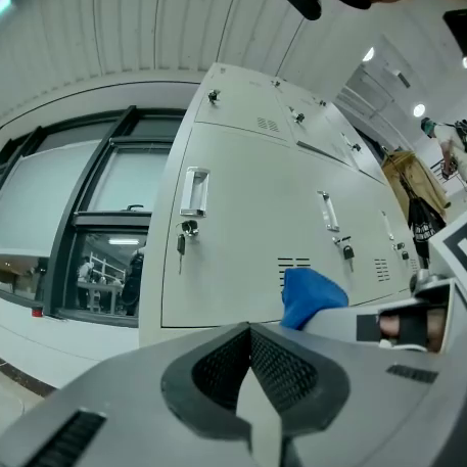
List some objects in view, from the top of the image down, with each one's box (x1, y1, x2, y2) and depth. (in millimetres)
- white metal locker cabinet: [275, 82, 356, 169], 472 mm
- white metal locker cabinet: [325, 104, 387, 185], 562 mm
- white metal locker cabinet: [161, 123, 340, 328], 275 mm
- white window blind: [89, 144, 170, 212], 1034 mm

